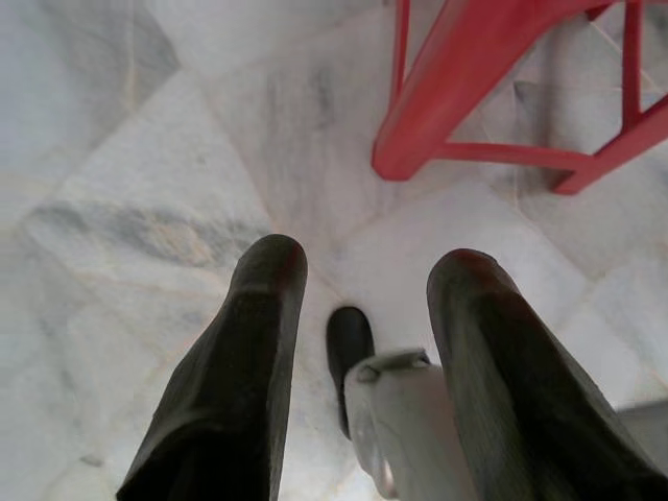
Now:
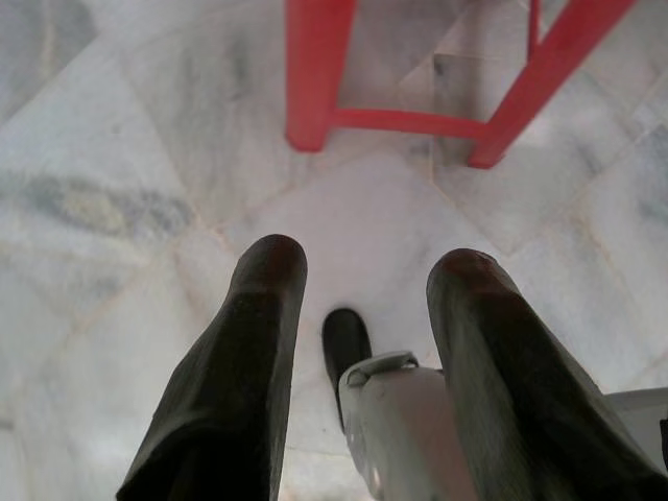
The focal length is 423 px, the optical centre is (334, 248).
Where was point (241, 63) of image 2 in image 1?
[324, 92]
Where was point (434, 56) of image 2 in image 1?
[515, 84]
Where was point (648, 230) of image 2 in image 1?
out of view
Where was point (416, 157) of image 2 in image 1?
[502, 184]
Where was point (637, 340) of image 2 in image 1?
out of view
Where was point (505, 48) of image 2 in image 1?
[584, 75]
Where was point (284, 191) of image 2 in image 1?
[371, 220]
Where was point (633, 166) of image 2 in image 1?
out of view
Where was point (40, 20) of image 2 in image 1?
[123, 53]
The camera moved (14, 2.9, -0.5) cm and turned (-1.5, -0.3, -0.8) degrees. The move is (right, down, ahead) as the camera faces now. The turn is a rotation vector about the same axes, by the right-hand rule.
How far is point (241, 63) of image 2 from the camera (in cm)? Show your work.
In image 1: (324, 92)
Lens distortion: small
Corrected for the turn = (324, 92) rotated by (1.5, 0.3, 0.8) degrees = (328, 79)
Disparity in x = 328 - 241 = 87 px
Pixels from centre = 328 - 334 = -6 px
Depth = (focal length * move right - pixels from centre * move ahead) / disparity = (423 * 14 - (-6) * (-0.5)) / 87 = (5922 - 3) / 87 = 5919 / 87 = 68.0 cm
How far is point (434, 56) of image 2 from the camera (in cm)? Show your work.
In image 1: (515, 84)
Lens distortion: small
Corrected for the turn = (515, 84) rotated by (1.5, 0.3, 0.8) degrees = (522, 73)
Disparity in x = 522 - 434 = 88 px
Pixels from centre = 522 - 334 = 188 px
Depth = (focal length * move right - pixels from centre * move ahead) / disparity = (423 * 14 - 188 * (-0.5)) / 88 = (5922 - (-94)) / 88 = 6016 / 88 = 68.4 cm
